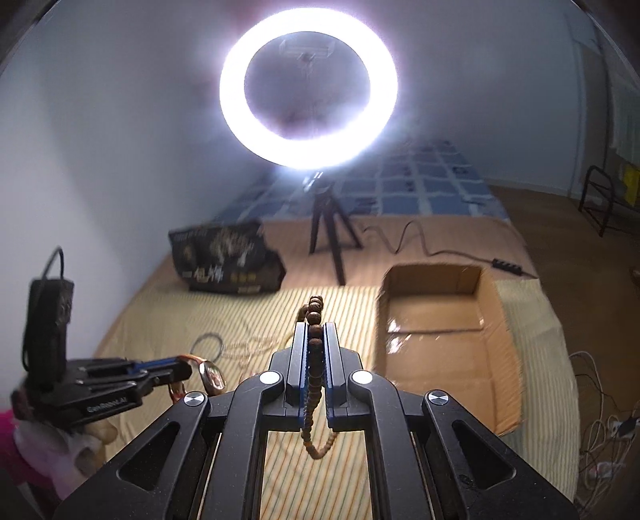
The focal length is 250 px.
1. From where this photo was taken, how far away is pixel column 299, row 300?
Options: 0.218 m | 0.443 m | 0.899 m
0.443 m
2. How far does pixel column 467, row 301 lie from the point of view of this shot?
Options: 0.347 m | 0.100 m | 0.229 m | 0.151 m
0.347 m
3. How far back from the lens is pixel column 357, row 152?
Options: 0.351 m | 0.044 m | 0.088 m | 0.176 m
0.351 m
